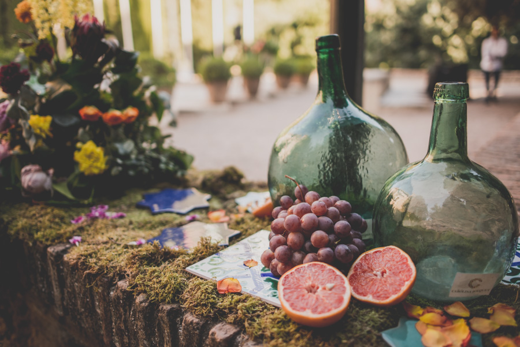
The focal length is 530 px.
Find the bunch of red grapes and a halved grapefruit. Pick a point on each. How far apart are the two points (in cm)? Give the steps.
Bunch of red grapes: pixel (313, 232), depth ≈ 77.1 cm
Halved grapefruit: pixel (314, 294), depth ≈ 70.9 cm
Offset in the image plane ≈ 7.5 cm
Depth offset = 77.1 − 70.9 = 6.2 cm
Total distance = √(offset in the image plane² + depth offset²) = √(7.5² + 6.2²) = 9.7 cm
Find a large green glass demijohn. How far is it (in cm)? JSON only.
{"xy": [335, 144], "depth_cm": 87.2}
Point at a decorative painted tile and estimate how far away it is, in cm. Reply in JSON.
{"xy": [239, 271], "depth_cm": 84.6}
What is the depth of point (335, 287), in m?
0.712
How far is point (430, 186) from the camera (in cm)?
73.2
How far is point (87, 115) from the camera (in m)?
1.198
